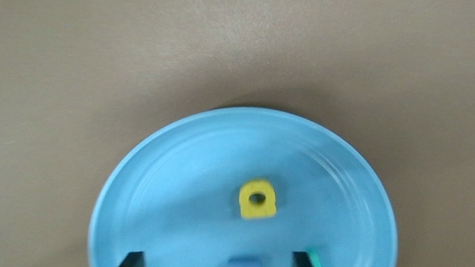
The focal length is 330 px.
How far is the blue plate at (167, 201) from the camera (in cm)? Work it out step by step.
Real size ≈ 19.0 cm
Edges: (91, 223), (394, 223)
Apparent size = 394 - 91 = 303 px
Distance from the camera = focal length · real size / apparent size = 330 · 19.0 / 303 = 20.7 cm
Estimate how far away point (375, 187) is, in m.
0.200
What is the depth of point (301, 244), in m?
0.224
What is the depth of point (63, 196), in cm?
22.5
